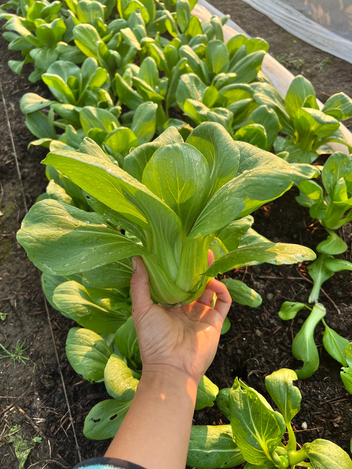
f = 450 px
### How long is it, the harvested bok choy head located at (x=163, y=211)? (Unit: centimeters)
approx. 28.0 cm

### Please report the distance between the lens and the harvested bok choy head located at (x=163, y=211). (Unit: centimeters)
approx. 38.9 cm

